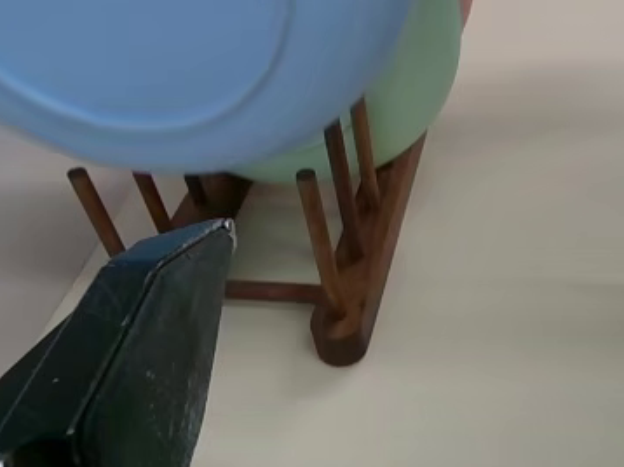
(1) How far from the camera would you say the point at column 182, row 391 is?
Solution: around 8.3 cm
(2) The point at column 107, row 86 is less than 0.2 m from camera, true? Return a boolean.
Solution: false
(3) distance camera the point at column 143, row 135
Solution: around 24.8 cm
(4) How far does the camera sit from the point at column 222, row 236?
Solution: around 10.0 cm
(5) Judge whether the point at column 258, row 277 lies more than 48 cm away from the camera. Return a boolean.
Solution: false
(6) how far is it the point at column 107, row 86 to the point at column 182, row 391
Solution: around 17.8 cm
